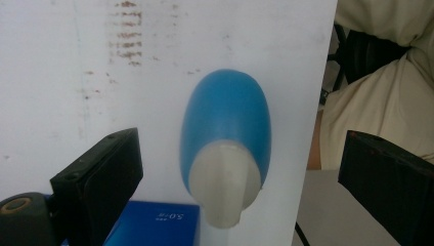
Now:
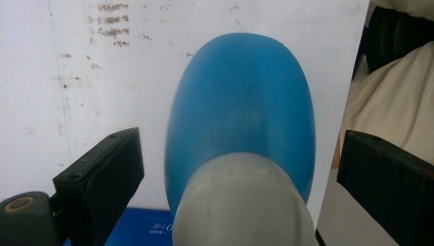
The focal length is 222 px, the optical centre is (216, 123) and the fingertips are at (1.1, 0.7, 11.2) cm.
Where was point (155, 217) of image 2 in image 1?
[159, 208]
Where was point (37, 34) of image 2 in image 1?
[66, 55]
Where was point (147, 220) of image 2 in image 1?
[153, 210]
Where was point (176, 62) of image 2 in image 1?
[179, 78]
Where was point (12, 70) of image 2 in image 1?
[44, 84]
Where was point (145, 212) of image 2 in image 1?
[150, 204]
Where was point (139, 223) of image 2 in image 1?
[146, 213]
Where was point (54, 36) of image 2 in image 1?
[80, 57]
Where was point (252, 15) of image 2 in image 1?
[240, 43]
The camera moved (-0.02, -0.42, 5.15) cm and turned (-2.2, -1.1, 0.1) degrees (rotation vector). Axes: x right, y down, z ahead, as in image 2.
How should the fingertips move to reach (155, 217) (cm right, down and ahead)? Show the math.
Same point in image 1: (159, 208)
Lens distortion: small
With the camera's turn undone = (159, 208) rotated by (2.2, 1.1, -0.1) degrees = (164, 198)
Disparity in y = 198 − 217 = -19 px
Pixels from centre = 198 − 123 = 75 px
Depth = (focal length × move down − pixels from centre × move ahead) / disparity = (222 × (-0.42) − 75 × 5.15) / (-19) = (-93.24 − 386.25) / (-19) = -479.49 / (-19) = 25.2 cm
Right of the camera ≈ -7.0 cm
Down from the camera ≈ 10.8 cm
Offset = (right, down, depth) − fingertips = (-7.0, 10.8, 25.2) − (1.1, 0.7, 11.2) = (-8.1, 10.1, 14.0) cm
Between the fingers? no
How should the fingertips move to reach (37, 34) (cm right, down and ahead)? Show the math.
Same point in image 1: (66, 55)
Lens distortion: small
With the camera's turn undone = (66, 55) rotated by (2.2, 1.1, -0.1) degrees = (70, 47)
Disparity in x = 70 − 37 = 33 px
Pixels from centre = 70 − 216 = -146 px
Depth = (focal length × move right − pixels from centre × move ahead) / disparity = (222 × (-0.02) − (-146) × 5.15) / 33 = (-4.44 − (-751.9)) / 33 = 747.46 / 33 = 22.7 cm
Right of the camera ≈ -18.5 cm
Down from the camera ≈ -9.2 cm
Offset = (right, down, depth) − fingertips = (-18.5, -9.2, 22.7) − (1.1, 0.7, 11.2) = (-19.6, -9.9, 11.5) cm
Between the fingers? no
